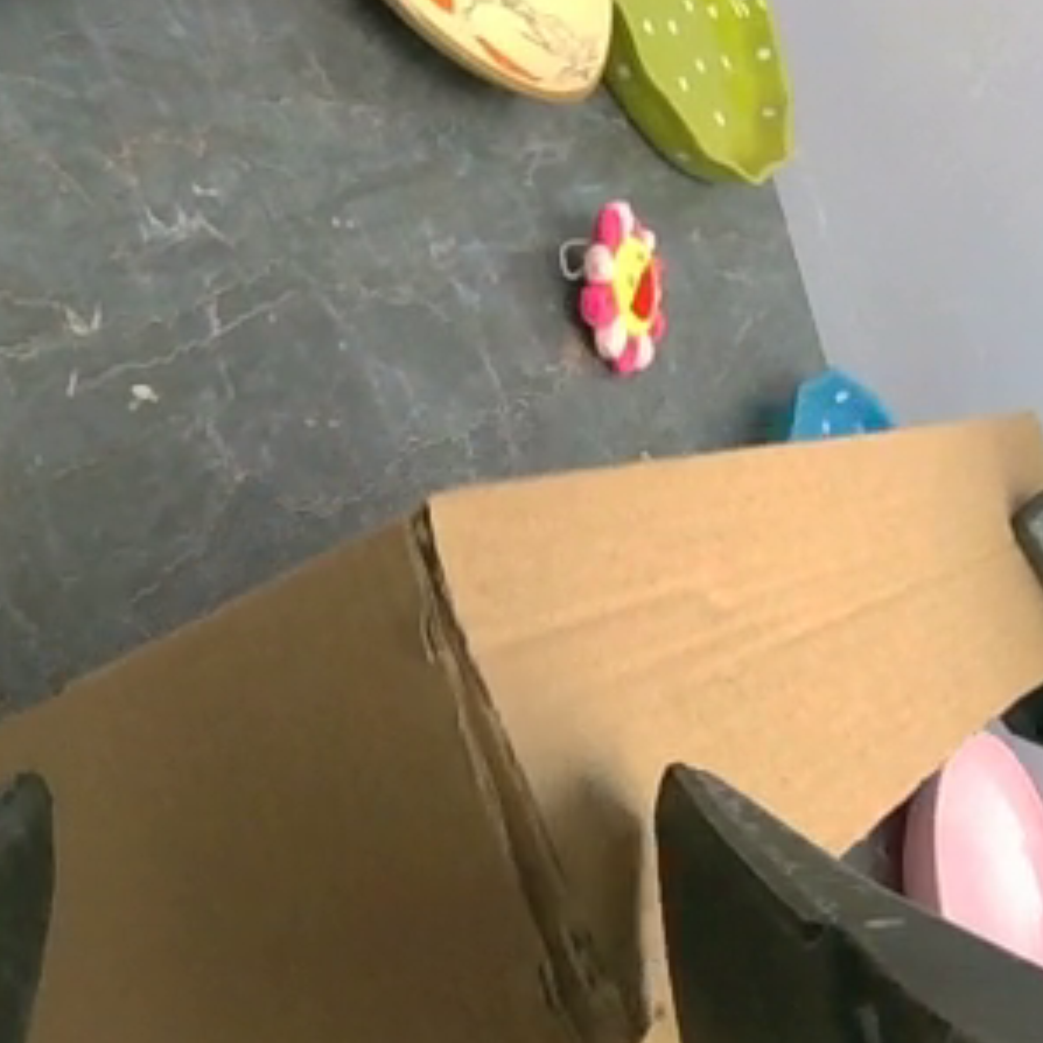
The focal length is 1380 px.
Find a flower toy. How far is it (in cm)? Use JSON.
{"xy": [621, 274], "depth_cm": 54.1}
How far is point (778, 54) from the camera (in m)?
0.73
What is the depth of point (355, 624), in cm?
14.5
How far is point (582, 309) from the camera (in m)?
0.54
